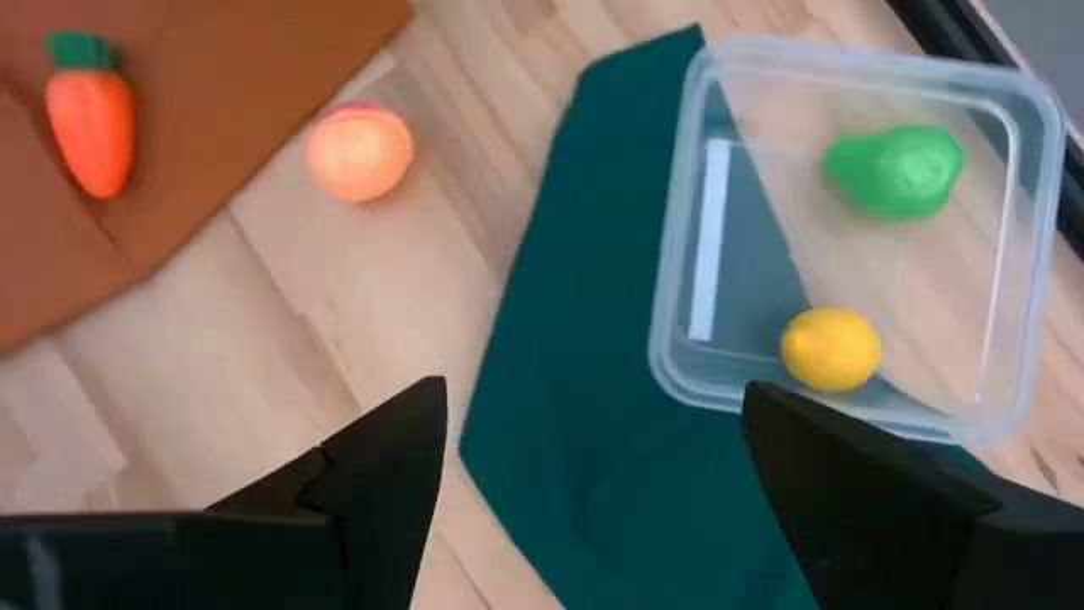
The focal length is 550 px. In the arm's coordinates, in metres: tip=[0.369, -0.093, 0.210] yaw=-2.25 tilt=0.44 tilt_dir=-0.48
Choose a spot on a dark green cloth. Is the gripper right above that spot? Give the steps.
Dark green cloth: pixel (593, 390)
Going straight down, the gripper lands at: (590, 369)
Offset right in the picture ≈ 0.002 m
Offset up in the picture ≈ -0.012 m
Picture right, in the arm's axes = (cos(yaw), sin(yaw)) = (cos(-2.25), sin(-2.25)) = (-0.628, -0.778)
Picture up, in the arm's axes = (-sin(yaw), cos(yaw)) = (0.778, -0.628)
Move = offset right * picture right + offset up * picture up = 0.002 * (-0.628, -0.778) + (-0.012) * (0.778, -0.628) = (-0.011, 0.006) m
Target = tip + move = (0.369, -0.093) + (-0.011, 0.006) = (0.358, -0.087) m
Length of the move = sqrt((-0.011)^2 + 0.006^2) = 0.013 m
Lined up (within 0.02 m)? 0.013 < 0.02, so yes
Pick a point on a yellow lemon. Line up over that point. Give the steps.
Yellow lemon: pixel (830, 348)
Going straight down, the gripper lands at: (590, 369)
Offset right in the picture ≈ 0.116 m
Offset up in the picture ≈ 0.012 m
Picture right, in the arm's axes = (cos(yaw), sin(yaw)) = (cos(-2.25), sin(-2.25)) = (-0.628, -0.778)
Picture up, in the arm's axes = (-sin(yaw), cos(yaw)) = (0.778, -0.628)
Move = offset right * picture right + offset up * picture up = 0.116 * (-0.628, -0.778) + 0.012 * (0.778, -0.628) = (-0.064, -0.098) m
Target = tip + move = (0.369, -0.093) + (-0.064, -0.098) = (0.305, -0.191) m
Length of the move = sqrt((-0.064)^2 + (-0.098)^2) = 0.117 m
Lined up before moving (within 0.02 m)? 0.117 >= 0.02, so no
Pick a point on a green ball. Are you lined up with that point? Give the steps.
Green ball: pixel (895, 170)
Going straight down, the gripper lands at: (590, 369)
Offset right in the picture ≈ 0.148 m
Offset up in the picture ≈ 0.099 m
Picture right, in the arm's axes = (cos(yaw), sin(yaw)) = (cos(-2.25), sin(-2.25)) = (-0.628, -0.778)
Picture up, in the arm's axes = (-sin(yaw), cos(yaw)) = (0.778, -0.628)
Move = offset right * picture right + offset up * picture up = 0.148 * (-0.628, -0.778) + 0.099 * (0.778, -0.628) = (-0.016, -0.177) m
Target = tip + move = (0.369, -0.093) + (-0.016, -0.177) = (0.353, -0.270) m
Length of the move = sqrt((-0.016)^2 + (-0.177)^2) = 0.178 m
Lined up (within 0.02 m)? 0.178 >= 0.02, so no
